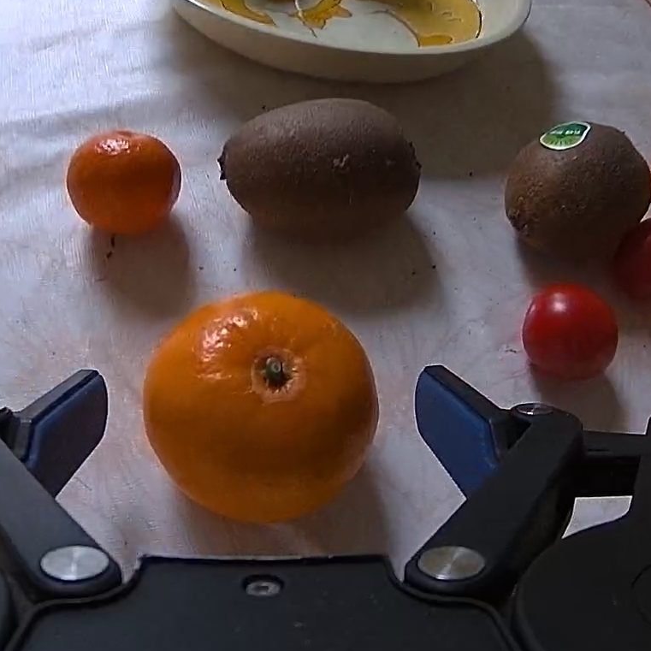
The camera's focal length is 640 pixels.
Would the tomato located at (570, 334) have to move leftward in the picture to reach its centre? Yes.
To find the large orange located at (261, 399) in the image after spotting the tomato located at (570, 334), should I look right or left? Left.
